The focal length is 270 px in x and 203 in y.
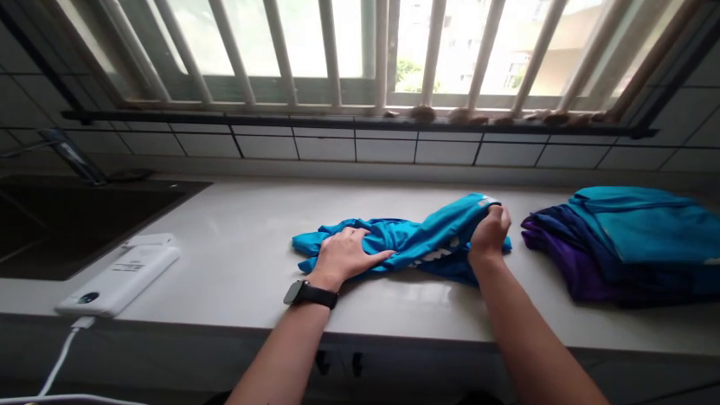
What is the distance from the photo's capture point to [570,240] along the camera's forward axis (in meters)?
0.39

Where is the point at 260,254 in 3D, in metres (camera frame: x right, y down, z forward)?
(-0.166, 0.116, 0.460)

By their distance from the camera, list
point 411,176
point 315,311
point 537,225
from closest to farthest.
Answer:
point 315,311
point 537,225
point 411,176

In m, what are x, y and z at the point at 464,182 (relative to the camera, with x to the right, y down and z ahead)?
(0.298, -0.077, 0.773)

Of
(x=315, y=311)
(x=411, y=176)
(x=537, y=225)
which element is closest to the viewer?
(x=315, y=311)

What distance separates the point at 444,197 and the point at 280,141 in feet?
1.47

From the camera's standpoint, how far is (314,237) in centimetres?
46.9

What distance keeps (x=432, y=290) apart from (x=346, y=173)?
49.6 centimetres

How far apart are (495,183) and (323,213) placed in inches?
19.93

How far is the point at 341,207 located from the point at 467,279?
0.34m

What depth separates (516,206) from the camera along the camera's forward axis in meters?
0.61

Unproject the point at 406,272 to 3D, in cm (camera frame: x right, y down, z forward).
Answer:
(7.1, 14.3, 40.3)

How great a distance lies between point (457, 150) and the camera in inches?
26.44

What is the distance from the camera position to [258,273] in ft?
1.38

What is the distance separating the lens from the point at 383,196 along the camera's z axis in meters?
0.69

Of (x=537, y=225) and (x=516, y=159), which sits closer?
(x=537, y=225)

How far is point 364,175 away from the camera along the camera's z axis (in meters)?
0.77

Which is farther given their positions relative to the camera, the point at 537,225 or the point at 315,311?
the point at 537,225

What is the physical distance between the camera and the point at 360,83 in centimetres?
62.8

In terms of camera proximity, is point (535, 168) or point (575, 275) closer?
point (575, 275)

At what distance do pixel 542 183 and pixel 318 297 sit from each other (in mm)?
732

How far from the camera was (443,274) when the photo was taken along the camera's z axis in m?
0.39

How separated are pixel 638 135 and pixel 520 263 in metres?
0.51
